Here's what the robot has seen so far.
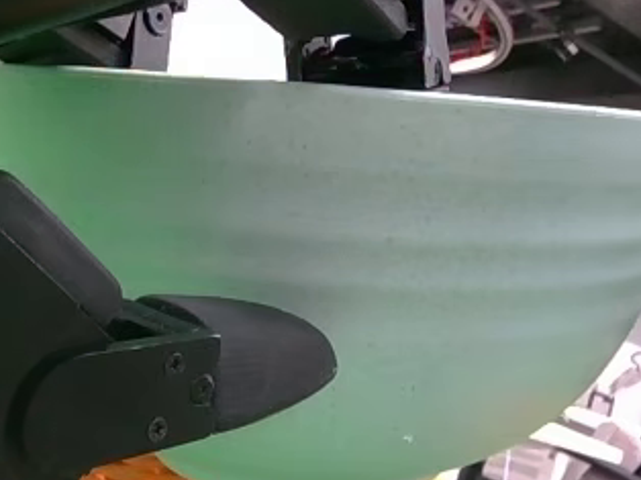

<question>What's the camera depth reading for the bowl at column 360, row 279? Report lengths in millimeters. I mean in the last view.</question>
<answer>About 122 mm.</answer>
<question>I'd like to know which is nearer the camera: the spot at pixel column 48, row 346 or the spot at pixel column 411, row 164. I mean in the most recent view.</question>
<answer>That would be the spot at pixel column 48, row 346.</answer>
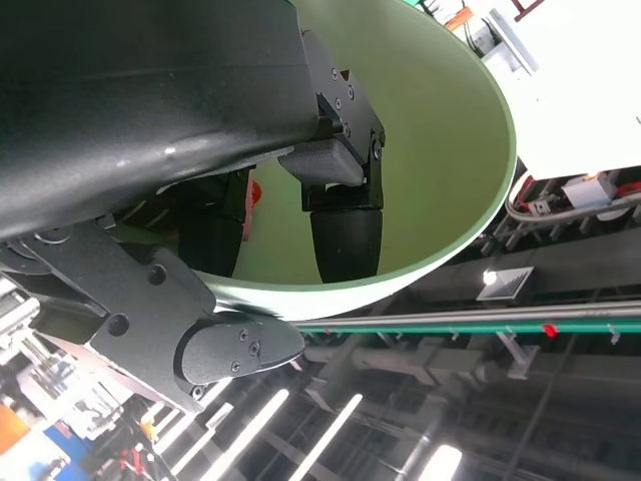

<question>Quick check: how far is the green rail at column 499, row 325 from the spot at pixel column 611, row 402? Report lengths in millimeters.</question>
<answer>Somewhere around 976 mm.</answer>
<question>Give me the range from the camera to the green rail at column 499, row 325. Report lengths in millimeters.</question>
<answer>I'd say 3580 mm.</answer>
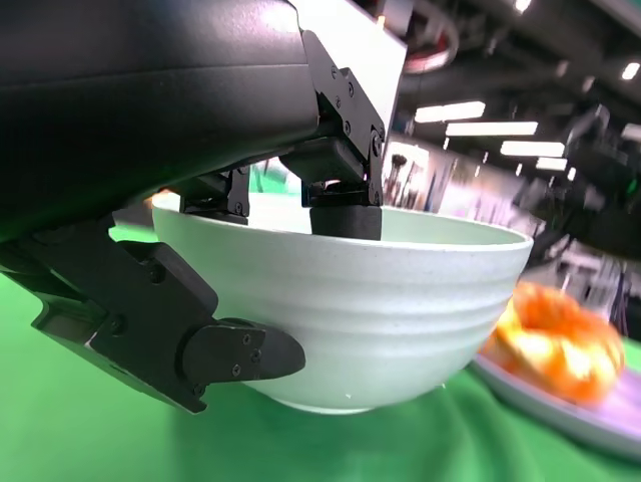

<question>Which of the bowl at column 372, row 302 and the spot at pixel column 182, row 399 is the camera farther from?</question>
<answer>Probably the bowl at column 372, row 302.</answer>
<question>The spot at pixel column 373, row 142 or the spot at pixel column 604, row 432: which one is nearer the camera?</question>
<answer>The spot at pixel column 373, row 142 is closer.</answer>
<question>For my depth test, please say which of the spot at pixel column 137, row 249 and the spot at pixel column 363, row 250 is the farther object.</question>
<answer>The spot at pixel column 363, row 250 is further away.</answer>
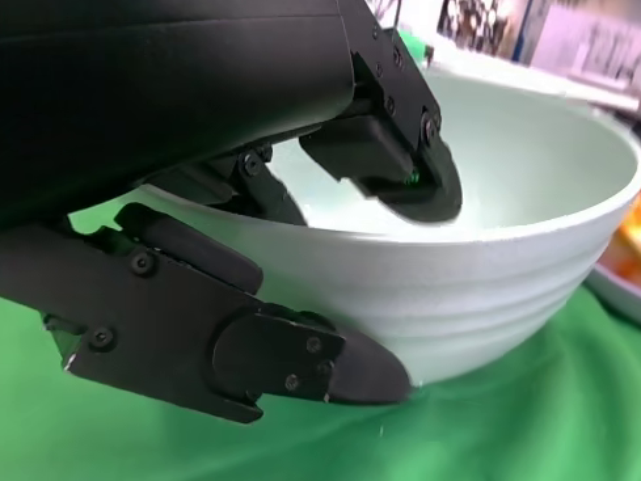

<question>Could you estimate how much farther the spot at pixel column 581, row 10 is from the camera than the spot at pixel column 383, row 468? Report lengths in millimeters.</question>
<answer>Looks like 4762 mm.</answer>
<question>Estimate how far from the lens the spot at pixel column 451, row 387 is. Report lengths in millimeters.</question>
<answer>Around 215 mm.</answer>
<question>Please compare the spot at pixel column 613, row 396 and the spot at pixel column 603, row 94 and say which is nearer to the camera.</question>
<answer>Closer: the spot at pixel column 613, row 396</answer>
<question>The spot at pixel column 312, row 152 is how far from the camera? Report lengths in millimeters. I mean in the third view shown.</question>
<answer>Close to 140 mm.</answer>
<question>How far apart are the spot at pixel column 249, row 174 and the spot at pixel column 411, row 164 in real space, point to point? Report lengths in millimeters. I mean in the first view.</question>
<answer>roughly 24 mm</answer>
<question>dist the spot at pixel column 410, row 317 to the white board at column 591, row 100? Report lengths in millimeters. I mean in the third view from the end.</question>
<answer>~3277 mm</answer>
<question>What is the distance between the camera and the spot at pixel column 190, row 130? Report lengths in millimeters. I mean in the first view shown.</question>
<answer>Roughly 113 mm from the viewpoint.</answer>
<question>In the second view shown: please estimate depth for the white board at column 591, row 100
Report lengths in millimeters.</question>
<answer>It's 1720 mm away.</answer>
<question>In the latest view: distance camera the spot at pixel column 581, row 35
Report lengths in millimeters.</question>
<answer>Approximately 5043 mm.</answer>
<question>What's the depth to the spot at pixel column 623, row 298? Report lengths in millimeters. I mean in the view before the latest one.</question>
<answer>Roughly 2360 mm from the viewpoint.</answer>
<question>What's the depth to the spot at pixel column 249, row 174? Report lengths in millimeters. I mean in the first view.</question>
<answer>The spot at pixel column 249, row 174 sits about 115 mm away.</answer>
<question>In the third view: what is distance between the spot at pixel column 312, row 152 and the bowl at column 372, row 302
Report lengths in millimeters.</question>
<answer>That's roughly 58 mm.</answer>
